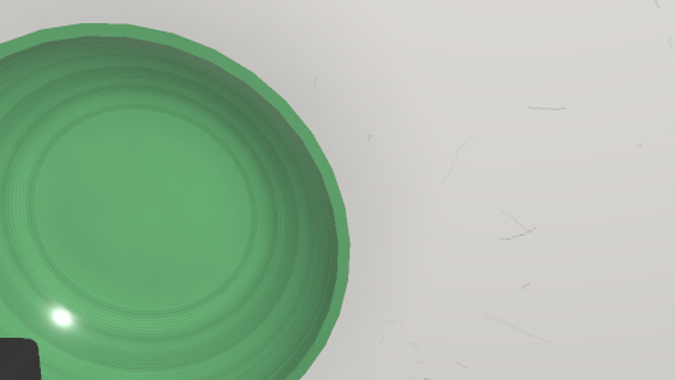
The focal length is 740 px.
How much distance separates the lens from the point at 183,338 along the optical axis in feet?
0.72

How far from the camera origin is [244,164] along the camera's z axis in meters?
0.21

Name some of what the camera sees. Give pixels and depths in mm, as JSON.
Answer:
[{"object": "bowl", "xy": [121, 224], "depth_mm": 213}]

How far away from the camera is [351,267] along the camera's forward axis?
22.6 cm

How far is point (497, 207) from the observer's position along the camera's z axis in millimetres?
221

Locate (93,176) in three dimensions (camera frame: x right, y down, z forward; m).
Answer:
(-0.070, -0.004, 0.208)

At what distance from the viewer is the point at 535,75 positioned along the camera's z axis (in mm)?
208

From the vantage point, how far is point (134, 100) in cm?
19.9

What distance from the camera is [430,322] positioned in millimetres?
233

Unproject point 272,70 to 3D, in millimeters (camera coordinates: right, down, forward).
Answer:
(-18, -33, 204)

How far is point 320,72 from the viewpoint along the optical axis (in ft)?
0.67

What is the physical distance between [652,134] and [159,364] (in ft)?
0.52
